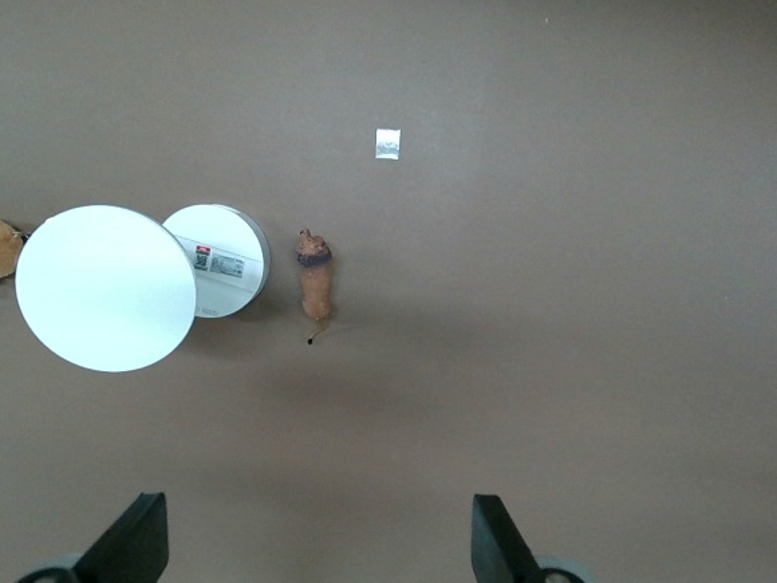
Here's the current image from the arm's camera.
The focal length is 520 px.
Is the gripper currently to the right of the white round-based stand at [106, 291], so that it must move left? yes
Does the TCP fall short of the white round-based stand at [106, 291] after 6 inches along its heading? yes
